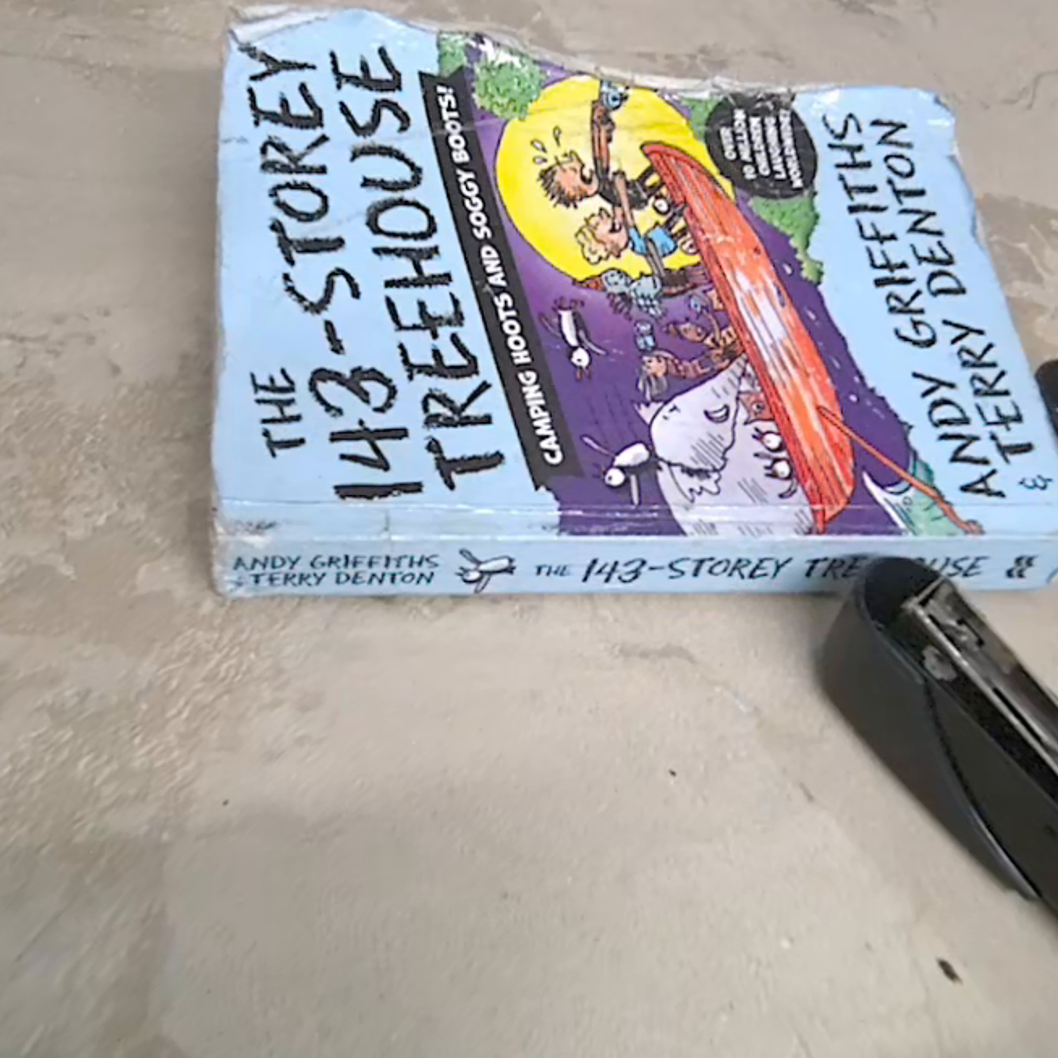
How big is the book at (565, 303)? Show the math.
Actual size ~ 19.4 cm
Edge pixels: (220, 303), (1005, 303)
Apparent size = 1005 - 220 = 785 px
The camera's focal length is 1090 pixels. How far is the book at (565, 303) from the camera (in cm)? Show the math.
Depth = focal length * actual size / apparent size = 1090 * 19.4 / 785 = 26.9 cm
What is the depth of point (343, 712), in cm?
21.1
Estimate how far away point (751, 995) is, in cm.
19.9
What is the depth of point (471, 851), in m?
0.202
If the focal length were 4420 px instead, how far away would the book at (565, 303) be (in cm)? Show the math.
Depth = focal length * actual size / apparent size = 4420 * 19.4 / 785 = 109.2 cm
